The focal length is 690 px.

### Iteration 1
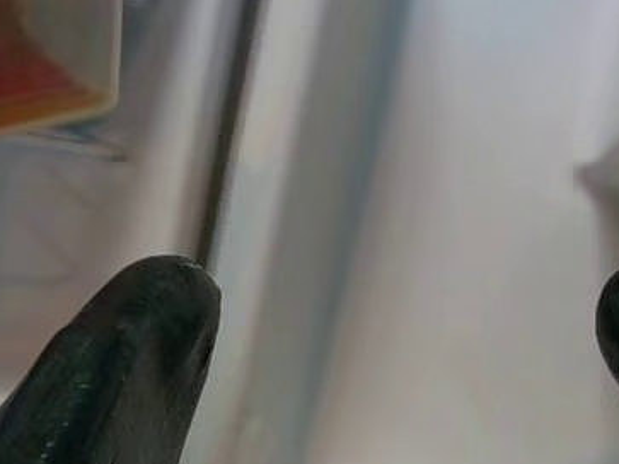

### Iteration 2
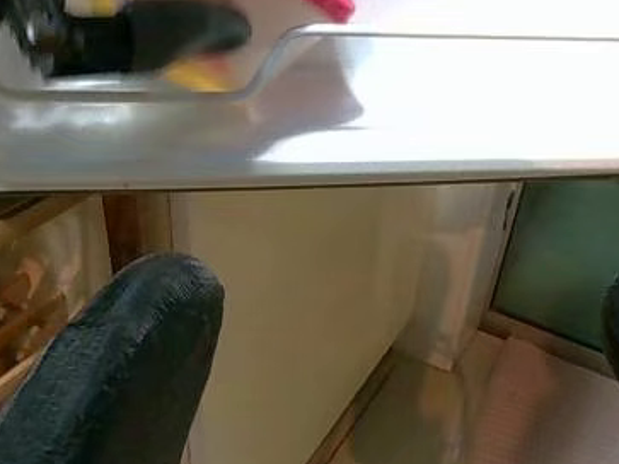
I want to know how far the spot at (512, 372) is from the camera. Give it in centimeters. 100.7 centimeters.
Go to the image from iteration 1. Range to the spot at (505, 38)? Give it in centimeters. 26.2 centimeters.
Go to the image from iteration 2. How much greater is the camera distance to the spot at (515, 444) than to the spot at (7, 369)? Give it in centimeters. 43.5 centimeters.
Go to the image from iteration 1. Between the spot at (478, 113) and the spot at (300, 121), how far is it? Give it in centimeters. 7.8 centimeters.
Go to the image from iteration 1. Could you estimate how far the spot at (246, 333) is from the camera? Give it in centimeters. 31.4 centimeters.
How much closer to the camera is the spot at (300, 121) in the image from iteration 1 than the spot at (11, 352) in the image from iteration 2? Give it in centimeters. 19.1 centimeters.
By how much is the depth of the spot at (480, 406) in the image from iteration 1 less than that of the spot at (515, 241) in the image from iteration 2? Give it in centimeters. 92.5 centimeters.
